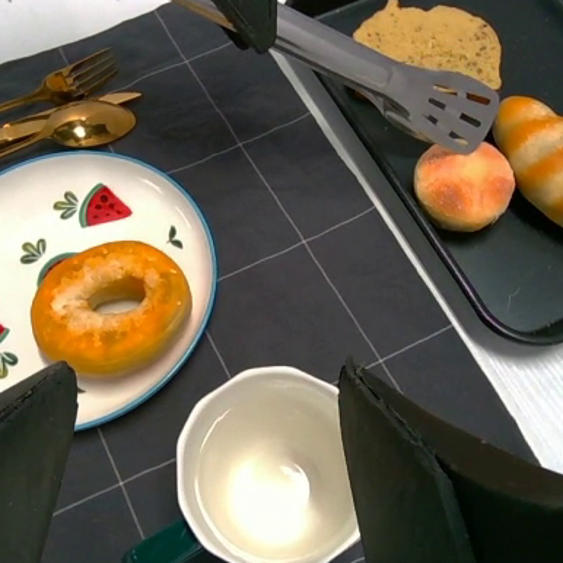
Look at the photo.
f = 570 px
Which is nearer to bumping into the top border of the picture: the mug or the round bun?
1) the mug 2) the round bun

2

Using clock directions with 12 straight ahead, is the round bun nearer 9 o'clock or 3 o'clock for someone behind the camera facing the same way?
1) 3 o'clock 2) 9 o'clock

1

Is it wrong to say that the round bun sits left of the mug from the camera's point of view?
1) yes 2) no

1

